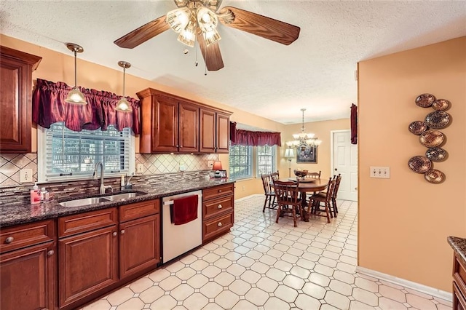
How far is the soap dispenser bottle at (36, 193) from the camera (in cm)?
179.1
